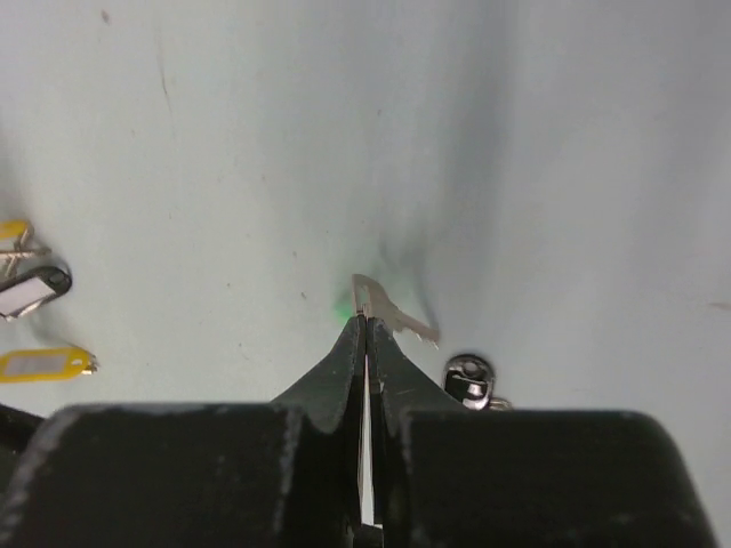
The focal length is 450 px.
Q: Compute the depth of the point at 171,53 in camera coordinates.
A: Depth: 7.4 in.
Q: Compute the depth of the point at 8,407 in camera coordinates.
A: Depth: 12.5 in.
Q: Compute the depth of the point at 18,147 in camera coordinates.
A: Depth: 9.0 in.
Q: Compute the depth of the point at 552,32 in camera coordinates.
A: Depth: 5.7 in.
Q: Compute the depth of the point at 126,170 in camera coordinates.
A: Depth: 8.4 in.
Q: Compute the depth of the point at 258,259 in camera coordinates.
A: Depth: 8.2 in.
